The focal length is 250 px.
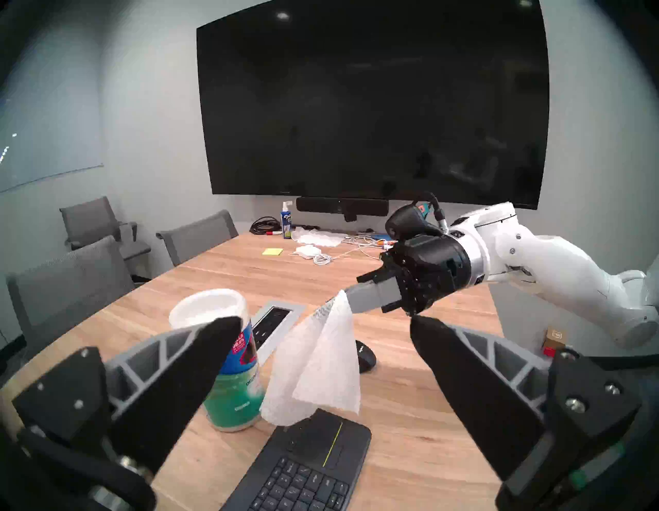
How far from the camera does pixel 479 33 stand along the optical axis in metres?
0.78

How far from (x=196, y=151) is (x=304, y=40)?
985 mm

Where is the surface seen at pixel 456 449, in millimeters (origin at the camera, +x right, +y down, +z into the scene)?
(194, 297, 326)

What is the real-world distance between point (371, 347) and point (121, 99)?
252.3cm

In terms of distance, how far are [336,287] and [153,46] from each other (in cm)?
208.7

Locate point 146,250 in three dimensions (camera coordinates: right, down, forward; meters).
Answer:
(-1.524, -0.024, 1.953)

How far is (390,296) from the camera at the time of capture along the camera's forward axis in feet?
0.83

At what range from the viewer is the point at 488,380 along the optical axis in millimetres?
64

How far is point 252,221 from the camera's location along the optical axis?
1606 mm

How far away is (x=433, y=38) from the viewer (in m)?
0.85

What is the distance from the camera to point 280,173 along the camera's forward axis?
128.1cm

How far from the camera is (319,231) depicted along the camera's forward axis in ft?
4.57

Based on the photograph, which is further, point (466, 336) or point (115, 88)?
point (115, 88)

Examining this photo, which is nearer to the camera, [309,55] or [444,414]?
[444,414]

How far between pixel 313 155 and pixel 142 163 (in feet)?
4.99

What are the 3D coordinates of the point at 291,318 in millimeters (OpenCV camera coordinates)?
(-95, 172, 655)

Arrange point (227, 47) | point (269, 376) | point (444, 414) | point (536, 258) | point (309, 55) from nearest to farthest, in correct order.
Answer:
point (536, 258) → point (444, 414) → point (269, 376) → point (309, 55) → point (227, 47)

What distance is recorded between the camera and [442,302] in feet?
2.31

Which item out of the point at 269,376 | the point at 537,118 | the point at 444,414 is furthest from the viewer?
the point at 537,118

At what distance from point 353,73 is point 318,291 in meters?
0.93

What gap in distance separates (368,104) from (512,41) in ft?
2.11

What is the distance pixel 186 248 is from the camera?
1.08 meters

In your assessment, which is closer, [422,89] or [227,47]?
[422,89]
